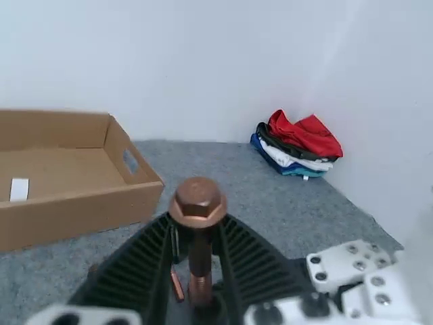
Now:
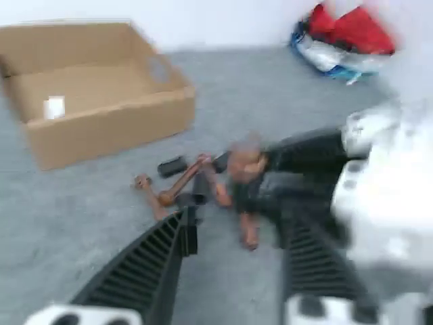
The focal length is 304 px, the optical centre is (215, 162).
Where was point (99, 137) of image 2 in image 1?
[61, 224]
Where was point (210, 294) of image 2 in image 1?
out of view
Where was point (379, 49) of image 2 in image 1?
[328, 152]
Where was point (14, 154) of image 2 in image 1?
out of view
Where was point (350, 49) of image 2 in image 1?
[303, 150]
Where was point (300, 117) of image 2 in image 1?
[258, 210]
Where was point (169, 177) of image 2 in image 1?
hidden
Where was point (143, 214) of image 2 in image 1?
hidden
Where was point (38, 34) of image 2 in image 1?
[18, 118]
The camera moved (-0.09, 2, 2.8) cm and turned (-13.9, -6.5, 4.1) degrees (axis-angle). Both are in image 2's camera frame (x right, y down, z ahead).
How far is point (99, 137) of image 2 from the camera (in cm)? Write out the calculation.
Same point in image 1: (61, 224)
Lens distortion: small
With the camera's turn undone = (61, 224) rotated by (13.9, 6.5, -4.1) degrees = (107, 157)
Parallax in y = 157 - 137 = 20 px
Pixels from centre = 157 - 162 = -5 px
Depth = (focal length × move down - pixels from centre × move ahead) / parallax = (304 × 2 - (-5) × 2.8) / 20 = (608 - (-14)) / 20 = 622 / 20 = 31.1 cm
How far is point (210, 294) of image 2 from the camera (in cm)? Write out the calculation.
Same point in image 1: out of view, so can't triangulate
Depth ≈ 28.1 cm
